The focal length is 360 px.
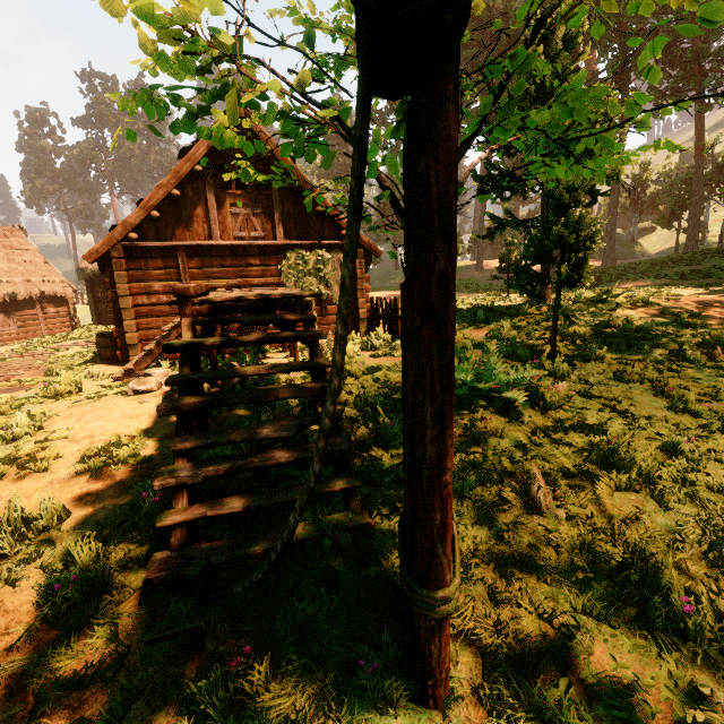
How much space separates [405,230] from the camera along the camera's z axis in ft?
5.33

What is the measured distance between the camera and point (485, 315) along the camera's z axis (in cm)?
1233

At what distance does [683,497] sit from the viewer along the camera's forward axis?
3182 mm

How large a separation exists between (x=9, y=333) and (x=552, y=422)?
30736mm

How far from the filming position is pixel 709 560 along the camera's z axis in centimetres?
254

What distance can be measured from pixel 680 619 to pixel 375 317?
12646 millimetres

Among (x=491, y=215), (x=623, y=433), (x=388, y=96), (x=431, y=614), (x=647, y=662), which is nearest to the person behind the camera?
(x=388, y=96)

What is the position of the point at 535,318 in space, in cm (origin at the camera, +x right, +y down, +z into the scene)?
(495, -124, 1033)

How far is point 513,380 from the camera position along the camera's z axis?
16.7ft

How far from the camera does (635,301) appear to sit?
10547 mm

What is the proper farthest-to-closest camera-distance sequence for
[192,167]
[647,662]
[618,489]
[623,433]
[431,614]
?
[192,167] → [623,433] → [618,489] → [647,662] → [431,614]

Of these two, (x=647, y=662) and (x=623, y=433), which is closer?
(x=647, y=662)

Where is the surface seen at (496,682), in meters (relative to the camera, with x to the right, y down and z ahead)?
(0.72, 1.73, 1.95)

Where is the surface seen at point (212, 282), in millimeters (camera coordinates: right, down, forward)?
(-4936, -2627, 11922)

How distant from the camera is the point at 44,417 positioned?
641 cm

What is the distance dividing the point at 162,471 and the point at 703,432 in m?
5.94

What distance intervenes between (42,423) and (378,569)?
605cm

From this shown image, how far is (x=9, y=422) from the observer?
21.0ft

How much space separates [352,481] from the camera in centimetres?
329

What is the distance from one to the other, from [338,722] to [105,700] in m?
1.42

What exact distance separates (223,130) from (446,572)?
8.64ft

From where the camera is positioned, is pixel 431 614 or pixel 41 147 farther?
pixel 41 147
